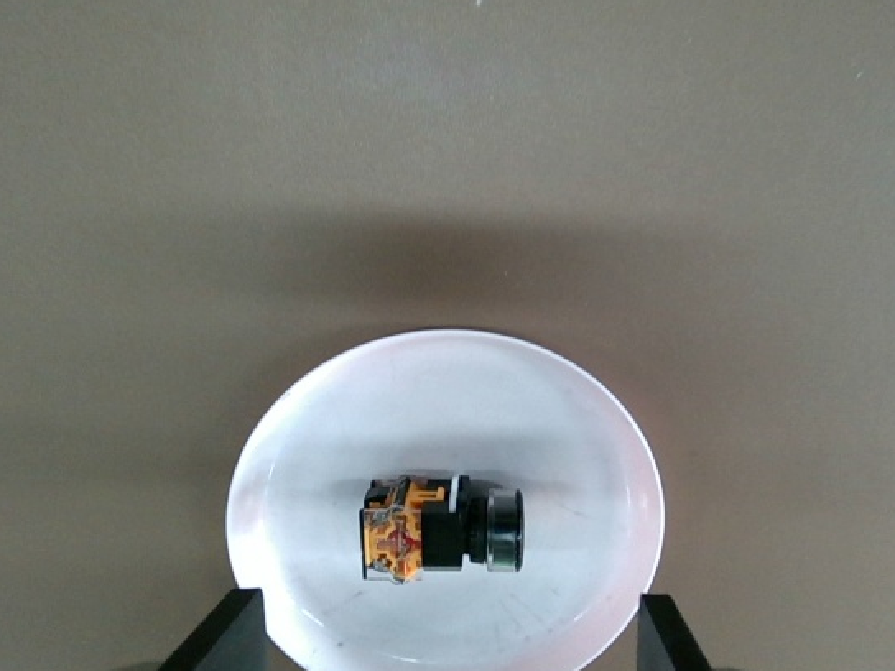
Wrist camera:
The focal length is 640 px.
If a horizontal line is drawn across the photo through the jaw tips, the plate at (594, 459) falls above it.
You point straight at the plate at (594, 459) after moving 0.054 m right and 0.010 m up.
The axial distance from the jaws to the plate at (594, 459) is 0.118 m.
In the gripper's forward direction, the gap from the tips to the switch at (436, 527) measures 0.090 m.
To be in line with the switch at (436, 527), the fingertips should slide 0.013 m left.
